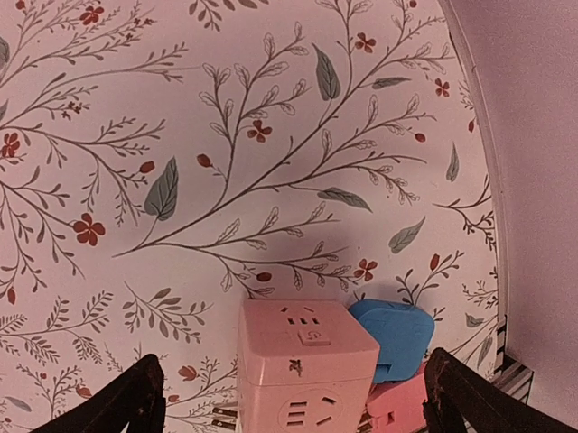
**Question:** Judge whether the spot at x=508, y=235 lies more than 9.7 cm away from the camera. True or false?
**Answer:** True.

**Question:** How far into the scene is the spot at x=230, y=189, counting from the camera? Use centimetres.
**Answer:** About 16.0 cm.

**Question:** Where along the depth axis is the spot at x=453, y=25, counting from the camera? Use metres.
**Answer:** About 0.179 m.

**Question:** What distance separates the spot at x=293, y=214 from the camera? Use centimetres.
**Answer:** About 16.9 cm.

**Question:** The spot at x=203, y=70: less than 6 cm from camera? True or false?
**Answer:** False.

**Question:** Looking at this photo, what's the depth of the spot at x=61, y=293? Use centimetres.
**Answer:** About 14.4 cm.

